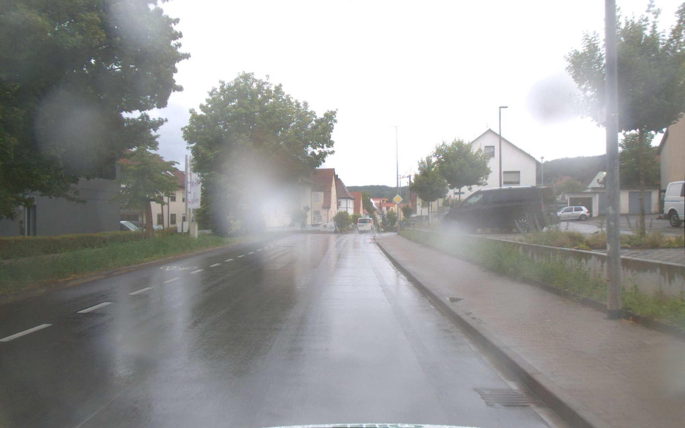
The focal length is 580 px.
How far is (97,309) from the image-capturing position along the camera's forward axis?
911 centimetres

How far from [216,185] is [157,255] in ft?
68.7

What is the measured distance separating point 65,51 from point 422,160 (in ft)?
131

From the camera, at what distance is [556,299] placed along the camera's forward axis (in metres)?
9.50

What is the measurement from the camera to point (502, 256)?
13445 mm

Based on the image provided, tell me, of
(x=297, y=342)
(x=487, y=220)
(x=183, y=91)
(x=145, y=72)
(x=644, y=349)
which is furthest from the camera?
(x=487, y=220)

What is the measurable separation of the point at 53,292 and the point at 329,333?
6.21 meters

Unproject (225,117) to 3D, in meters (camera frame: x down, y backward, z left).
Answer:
(-6.07, -39.22, 8.34)

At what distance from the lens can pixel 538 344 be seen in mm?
6488

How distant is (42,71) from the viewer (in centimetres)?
985

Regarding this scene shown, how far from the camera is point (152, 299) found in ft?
70.6

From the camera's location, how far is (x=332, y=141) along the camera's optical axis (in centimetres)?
4385

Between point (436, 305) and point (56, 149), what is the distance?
301 inches

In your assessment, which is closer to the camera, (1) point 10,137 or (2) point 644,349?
(2) point 644,349

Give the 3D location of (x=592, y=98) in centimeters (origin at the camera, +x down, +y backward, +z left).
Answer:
(-228, -1232, -522)

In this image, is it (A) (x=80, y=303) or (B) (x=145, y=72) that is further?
(B) (x=145, y=72)

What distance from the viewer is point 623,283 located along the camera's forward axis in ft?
24.6

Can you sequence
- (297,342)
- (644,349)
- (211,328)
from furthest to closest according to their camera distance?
(211,328), (297,342), (644,349)

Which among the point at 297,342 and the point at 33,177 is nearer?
the point at 297,342

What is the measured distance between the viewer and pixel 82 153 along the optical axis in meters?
12.0

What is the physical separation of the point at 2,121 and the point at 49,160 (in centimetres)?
183

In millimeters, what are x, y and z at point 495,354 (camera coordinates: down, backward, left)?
(1540, -6456, -1651)

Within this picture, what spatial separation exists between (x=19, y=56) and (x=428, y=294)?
7984 millimetres
